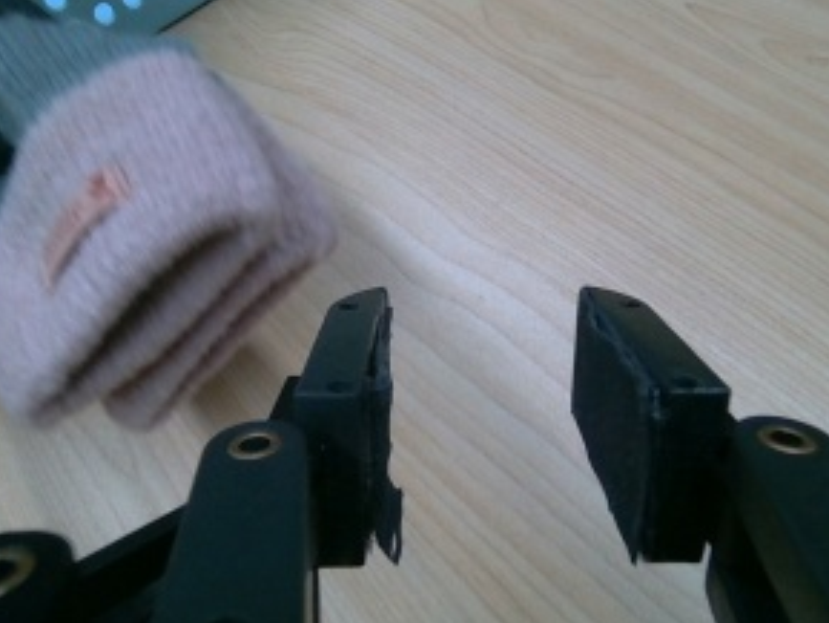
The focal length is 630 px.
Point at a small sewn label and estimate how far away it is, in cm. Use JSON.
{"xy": [104, 188], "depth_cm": 13.1}
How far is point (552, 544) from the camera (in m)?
0.169
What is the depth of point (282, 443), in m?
0.069
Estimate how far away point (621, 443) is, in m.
0.081
